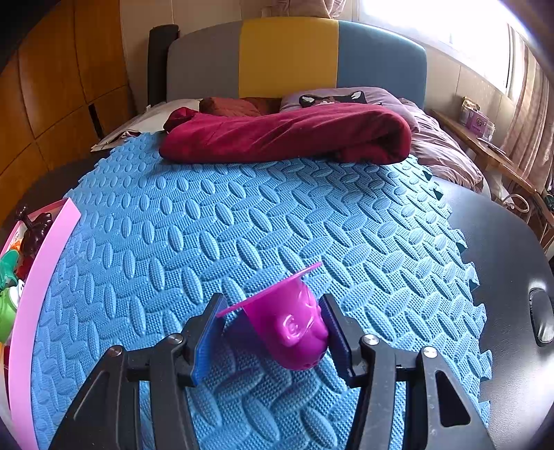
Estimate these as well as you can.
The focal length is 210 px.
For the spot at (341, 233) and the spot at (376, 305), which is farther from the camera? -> The spot at (341, 233) is further away.
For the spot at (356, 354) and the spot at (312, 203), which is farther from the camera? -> The spot at (312, 203) is further away.
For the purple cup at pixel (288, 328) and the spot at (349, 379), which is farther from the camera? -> The purple cup at pixel (288, 328) is further away.
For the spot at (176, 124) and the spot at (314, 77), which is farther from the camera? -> The spot at (314, 77) is further away.
